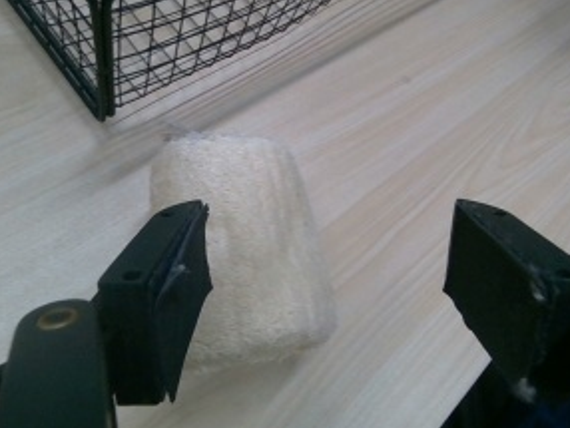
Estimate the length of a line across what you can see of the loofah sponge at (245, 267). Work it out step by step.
Actual size ≈ 7.6 cm
Opposite edges: (218, 136), (265, 358)
Size in pixels = √((265 − 218)² + (358 − 136)²) = 227 px
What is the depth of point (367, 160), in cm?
24.3
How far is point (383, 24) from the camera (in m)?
0.28
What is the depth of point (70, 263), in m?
0.17
